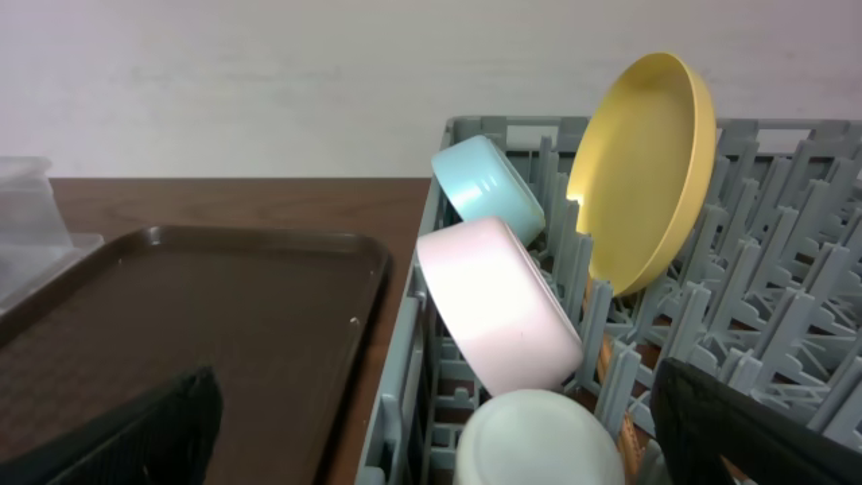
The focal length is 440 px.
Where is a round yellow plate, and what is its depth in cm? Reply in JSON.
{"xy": [644, 169], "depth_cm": 32.9}
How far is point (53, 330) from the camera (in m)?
0.356
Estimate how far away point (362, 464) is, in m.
0.147
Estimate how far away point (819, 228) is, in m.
0.446
